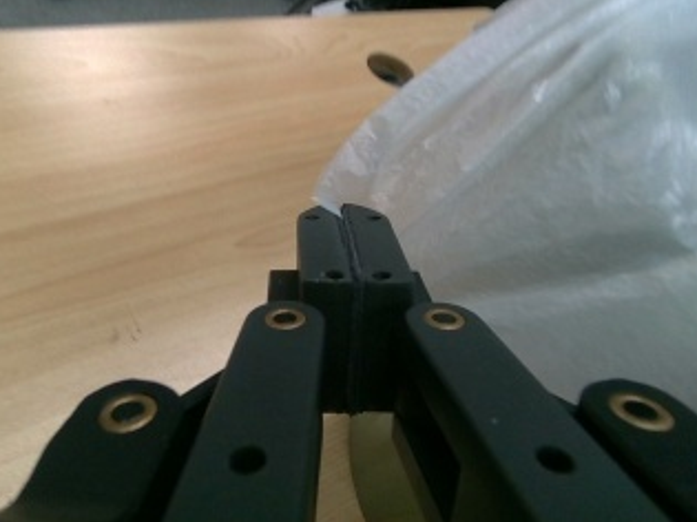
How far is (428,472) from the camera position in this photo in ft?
0.245

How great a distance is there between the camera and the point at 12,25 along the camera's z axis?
44.27 inches

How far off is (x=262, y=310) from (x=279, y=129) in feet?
0.940

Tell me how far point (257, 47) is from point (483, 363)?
385 millimetres

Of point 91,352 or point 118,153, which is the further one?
point 118,153

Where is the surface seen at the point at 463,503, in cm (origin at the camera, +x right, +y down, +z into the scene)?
(1.4, 3.1, 6.2)

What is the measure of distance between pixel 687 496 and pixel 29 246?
26.6 centimetres

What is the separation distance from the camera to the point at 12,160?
0.251 m

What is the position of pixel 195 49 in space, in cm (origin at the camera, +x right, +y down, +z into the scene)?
(-11.8, -16.4, 36.0)

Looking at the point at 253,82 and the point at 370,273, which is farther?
the point at 253,82

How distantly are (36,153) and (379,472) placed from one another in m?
0.251

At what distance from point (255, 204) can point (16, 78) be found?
0.559 feet

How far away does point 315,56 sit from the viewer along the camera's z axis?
41.2cm

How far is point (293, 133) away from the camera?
1.138 ft

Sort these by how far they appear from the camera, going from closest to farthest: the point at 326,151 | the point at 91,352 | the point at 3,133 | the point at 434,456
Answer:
the point at 434,456, the point at 91,352, the point at 3,133, the point at 326,151

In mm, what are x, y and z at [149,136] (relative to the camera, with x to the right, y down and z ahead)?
(-128, -80, 296)

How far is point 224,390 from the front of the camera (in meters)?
0.061

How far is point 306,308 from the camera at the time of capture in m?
0.080

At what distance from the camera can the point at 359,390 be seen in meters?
0.092

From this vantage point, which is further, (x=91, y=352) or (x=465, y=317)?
(x=91, y=352)

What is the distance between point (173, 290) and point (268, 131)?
0.148 m

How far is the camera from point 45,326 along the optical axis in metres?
0.211

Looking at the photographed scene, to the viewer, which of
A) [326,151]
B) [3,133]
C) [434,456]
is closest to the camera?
[434,456]
